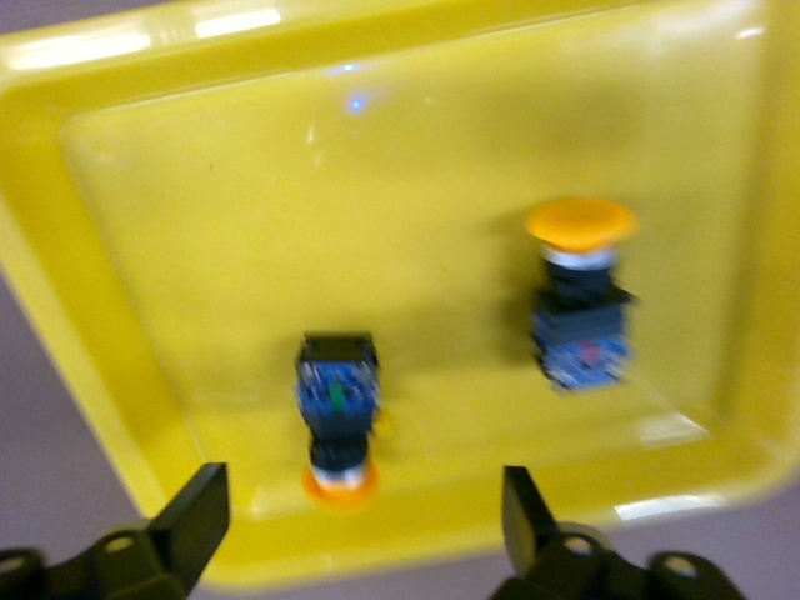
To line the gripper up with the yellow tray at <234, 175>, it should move 5.7 cm left and 10.7 cm up.
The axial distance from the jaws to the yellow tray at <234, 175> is 4.5 cm.
